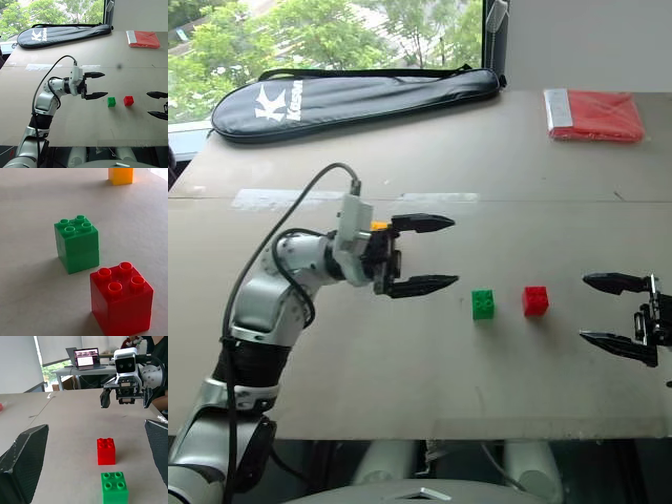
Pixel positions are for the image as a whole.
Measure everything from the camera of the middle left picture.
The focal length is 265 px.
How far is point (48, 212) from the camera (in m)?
0.34
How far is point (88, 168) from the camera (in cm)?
46.9
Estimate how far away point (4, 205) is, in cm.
37.3
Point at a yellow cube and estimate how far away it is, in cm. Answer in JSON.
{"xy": [120, 168], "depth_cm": 37.8}
